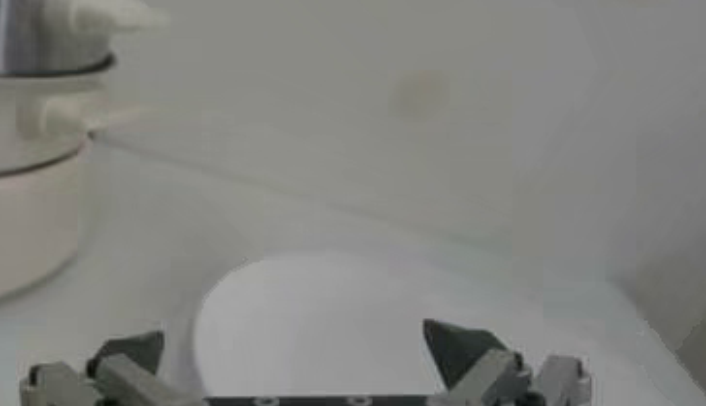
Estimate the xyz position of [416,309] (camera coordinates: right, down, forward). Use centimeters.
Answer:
(4.7, 8.3, 51.2)

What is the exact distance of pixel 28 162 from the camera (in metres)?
0.358

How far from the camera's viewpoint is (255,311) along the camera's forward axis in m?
0.430

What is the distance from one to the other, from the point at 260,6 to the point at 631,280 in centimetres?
50.2

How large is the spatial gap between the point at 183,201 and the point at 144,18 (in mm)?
285

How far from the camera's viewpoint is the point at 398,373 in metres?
0.430

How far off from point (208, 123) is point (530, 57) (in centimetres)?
34.9

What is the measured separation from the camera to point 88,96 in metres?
0.364

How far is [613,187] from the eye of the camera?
2.351 feet

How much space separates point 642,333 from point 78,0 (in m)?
0.562

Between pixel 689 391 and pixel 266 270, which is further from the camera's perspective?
pixel 689 391

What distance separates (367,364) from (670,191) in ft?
1.462

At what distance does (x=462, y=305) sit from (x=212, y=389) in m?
0.258

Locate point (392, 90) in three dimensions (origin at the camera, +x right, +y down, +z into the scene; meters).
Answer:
(0.040, -0.120, 0.692)

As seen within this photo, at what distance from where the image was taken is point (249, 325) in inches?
16.37

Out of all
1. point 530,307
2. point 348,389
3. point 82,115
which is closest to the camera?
point 82,115

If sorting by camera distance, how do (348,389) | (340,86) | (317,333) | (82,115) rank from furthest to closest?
(340,86), (317,333), (348,389), (82,115)

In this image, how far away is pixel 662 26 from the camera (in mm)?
667

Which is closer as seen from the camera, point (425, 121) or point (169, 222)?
point (169, 222)

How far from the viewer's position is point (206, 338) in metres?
0.368

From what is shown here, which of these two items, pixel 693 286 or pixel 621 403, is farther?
pixel 693 286

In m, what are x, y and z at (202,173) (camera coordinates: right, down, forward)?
(-0.173, -0.033, 0.714)

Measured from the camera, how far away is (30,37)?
0.320m
